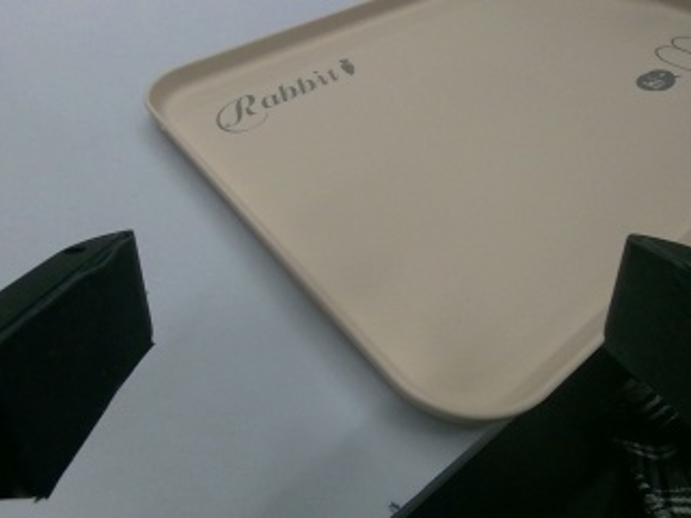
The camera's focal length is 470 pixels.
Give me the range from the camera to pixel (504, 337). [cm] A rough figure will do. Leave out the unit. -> 17
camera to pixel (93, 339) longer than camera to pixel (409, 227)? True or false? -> false
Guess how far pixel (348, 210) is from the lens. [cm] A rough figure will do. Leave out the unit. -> 22
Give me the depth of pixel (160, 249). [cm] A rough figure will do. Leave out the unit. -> 21
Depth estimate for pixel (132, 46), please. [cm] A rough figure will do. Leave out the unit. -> 33
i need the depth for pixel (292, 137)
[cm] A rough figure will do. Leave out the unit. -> 25
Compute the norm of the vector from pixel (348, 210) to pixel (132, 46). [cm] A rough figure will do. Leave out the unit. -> 23
